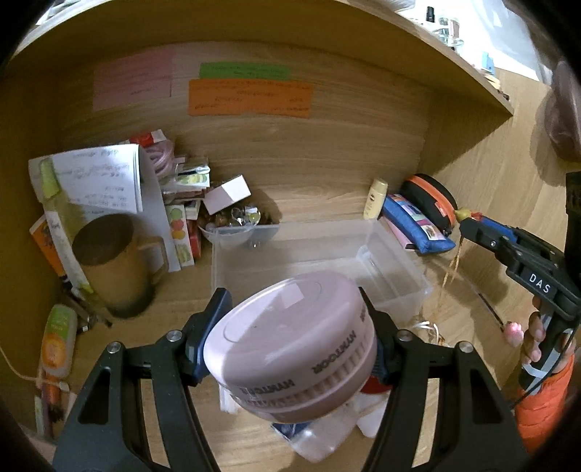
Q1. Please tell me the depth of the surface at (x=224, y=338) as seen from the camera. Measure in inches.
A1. The surface at (x=224, y=338) appears at a camera distance of 2.9 in.

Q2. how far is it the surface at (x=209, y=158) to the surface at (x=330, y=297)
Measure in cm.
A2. From the surface at (x=209, y=158) to the surface at (x=330, y=297) it is 34.5 cm.

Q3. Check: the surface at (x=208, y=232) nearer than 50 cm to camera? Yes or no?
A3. Yes

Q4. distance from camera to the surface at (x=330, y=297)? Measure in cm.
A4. The surface at (x=330, y=297) sits 8.0 cm from the camera.

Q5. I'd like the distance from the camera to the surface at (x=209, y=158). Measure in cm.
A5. In camera coordinates, the surface at (x=209, y=158) has a depth of 34.9 cm.

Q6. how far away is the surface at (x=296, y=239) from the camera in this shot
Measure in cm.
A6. Seen from the camera, the surface at (x=296, y=239) lies at a depth of 33.8 cm.

